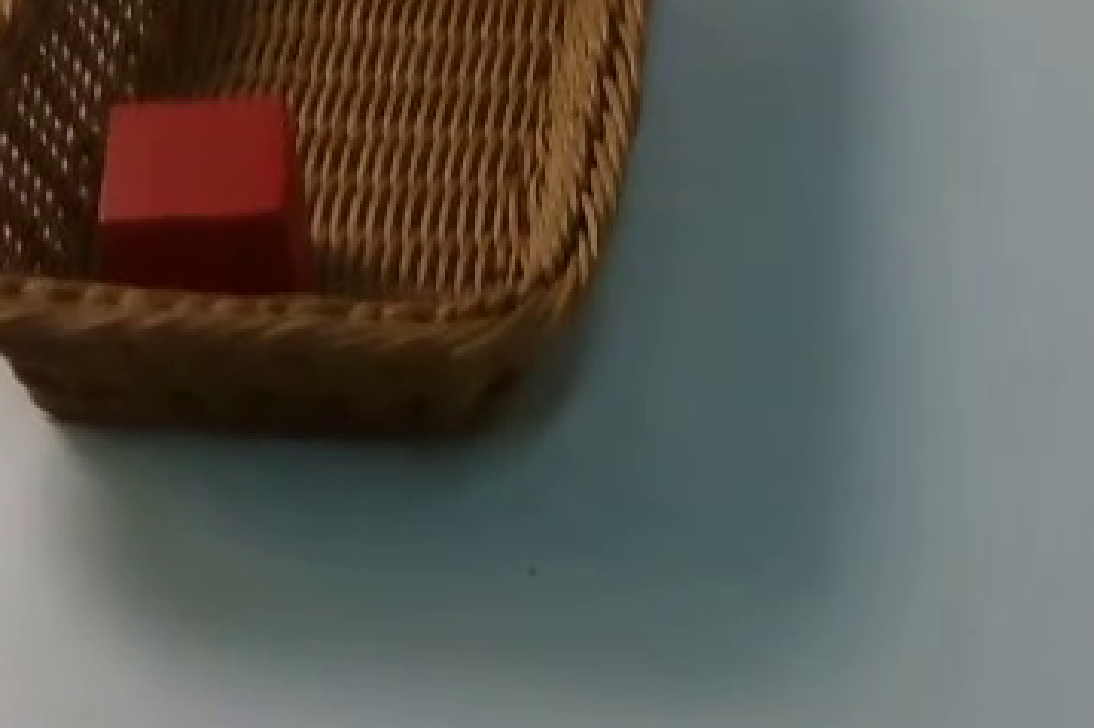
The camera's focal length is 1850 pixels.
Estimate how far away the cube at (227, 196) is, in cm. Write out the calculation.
Physical size: about 5.3 cm
Edge pixels: (102, 196), (300, 196)
Apparent size = 300 - 102 = 198 px
Depth = focal length * physical size / apparent size = 1850 * 5.3 / 198 = 49.5 cm
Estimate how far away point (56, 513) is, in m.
0.51
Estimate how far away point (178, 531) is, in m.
0.50
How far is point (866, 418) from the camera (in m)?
0.52
